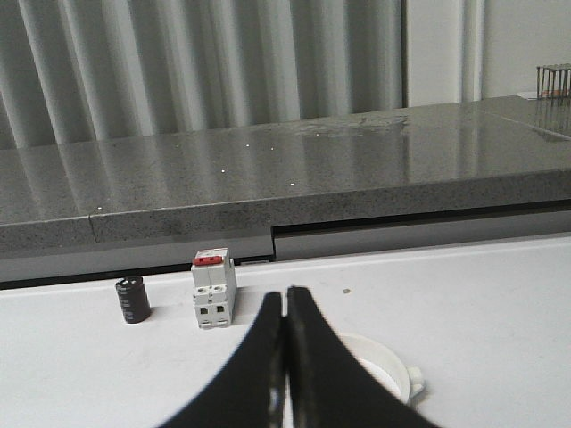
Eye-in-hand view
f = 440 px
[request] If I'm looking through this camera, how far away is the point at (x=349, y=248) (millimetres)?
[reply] 612 mm
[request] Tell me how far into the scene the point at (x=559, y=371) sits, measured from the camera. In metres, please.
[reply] 0.365 m
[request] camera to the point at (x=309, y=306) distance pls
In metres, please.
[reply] 0.103 m
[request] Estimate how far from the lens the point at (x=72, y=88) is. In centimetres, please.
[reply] 107.6 cm
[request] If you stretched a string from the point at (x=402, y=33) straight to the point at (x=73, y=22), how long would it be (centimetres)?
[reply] 75.7 cm
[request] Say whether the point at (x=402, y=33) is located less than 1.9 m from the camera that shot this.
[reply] Yes
